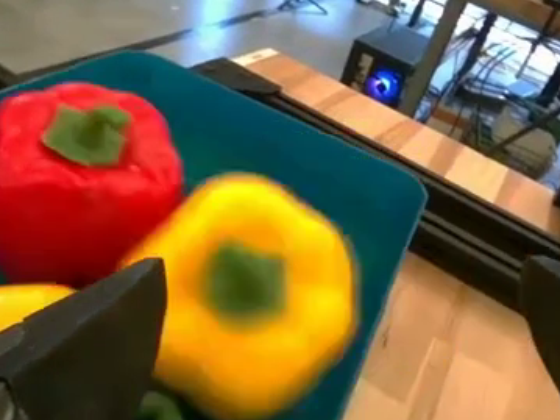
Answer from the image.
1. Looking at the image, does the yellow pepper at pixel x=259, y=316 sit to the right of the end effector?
No.
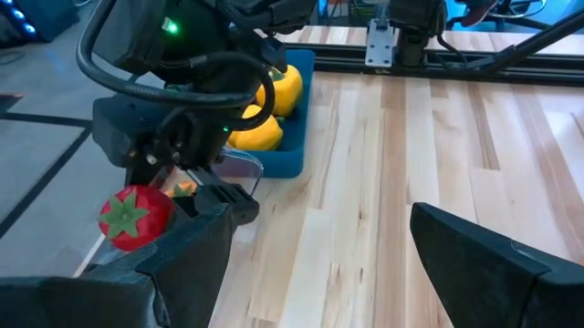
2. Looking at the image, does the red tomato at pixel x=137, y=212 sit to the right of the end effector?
No.
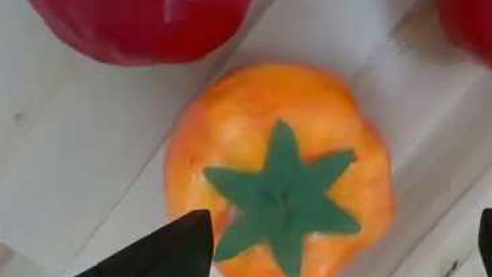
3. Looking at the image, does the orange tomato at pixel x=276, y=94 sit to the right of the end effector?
No.
